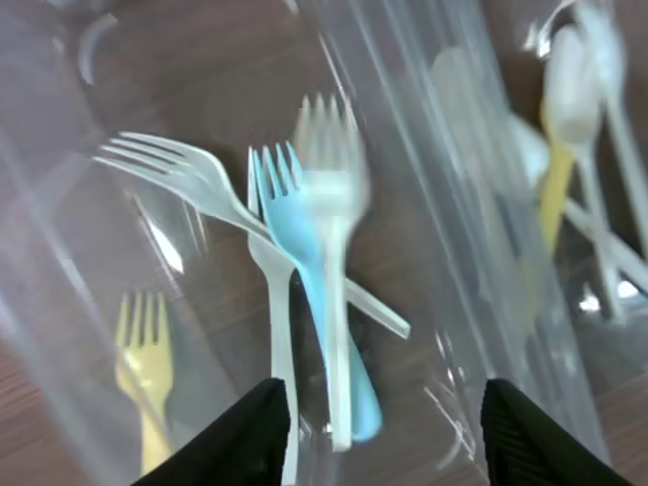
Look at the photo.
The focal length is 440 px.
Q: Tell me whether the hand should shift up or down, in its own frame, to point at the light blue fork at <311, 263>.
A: To aim directly at the light blue fork at <311, 263>, the end effector must shift, in its own frame, down.
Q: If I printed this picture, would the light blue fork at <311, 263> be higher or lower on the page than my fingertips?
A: In the picture, the light blue fork at <311, 263> appears higher than the fingertips.
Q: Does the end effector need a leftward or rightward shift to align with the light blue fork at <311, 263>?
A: Left for the light blue fork at <311, 263>.
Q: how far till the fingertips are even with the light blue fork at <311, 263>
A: The light blue fork at <311, 263> is 11.9 centimeters ahead.
